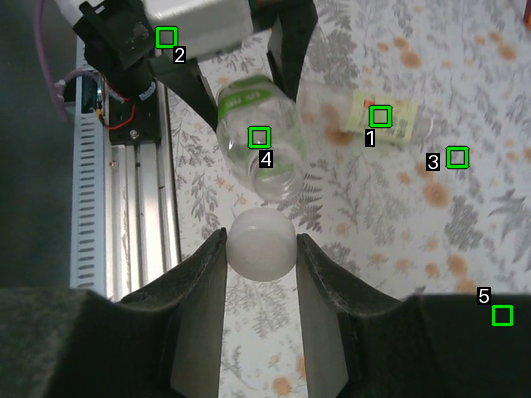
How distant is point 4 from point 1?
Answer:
324mm
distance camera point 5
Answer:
33mm
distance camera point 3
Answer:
518mm
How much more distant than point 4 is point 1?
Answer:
265mm
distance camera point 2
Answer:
137mm
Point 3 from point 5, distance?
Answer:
565mm
